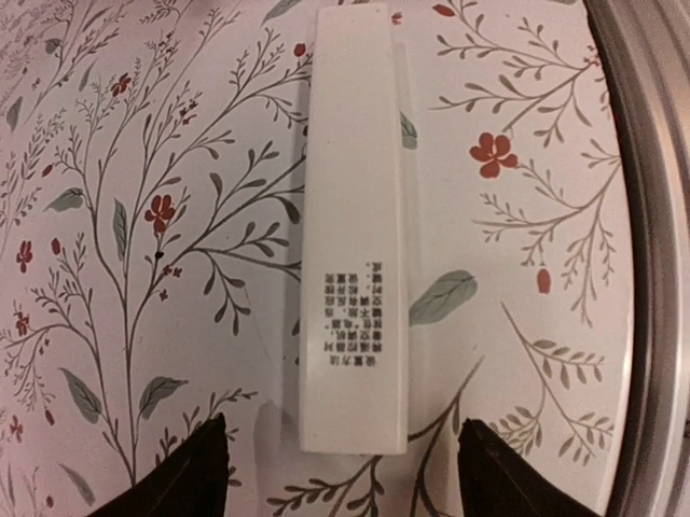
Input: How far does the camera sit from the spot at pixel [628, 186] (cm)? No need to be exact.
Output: Approximately 12 cm.
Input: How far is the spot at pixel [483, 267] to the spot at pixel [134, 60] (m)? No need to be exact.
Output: Approximately 0.20 m.
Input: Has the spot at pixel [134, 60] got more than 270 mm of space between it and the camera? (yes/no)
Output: No.
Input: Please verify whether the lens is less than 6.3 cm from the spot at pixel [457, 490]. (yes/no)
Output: No.
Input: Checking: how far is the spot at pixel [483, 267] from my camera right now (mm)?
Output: Approximately 116 mm.
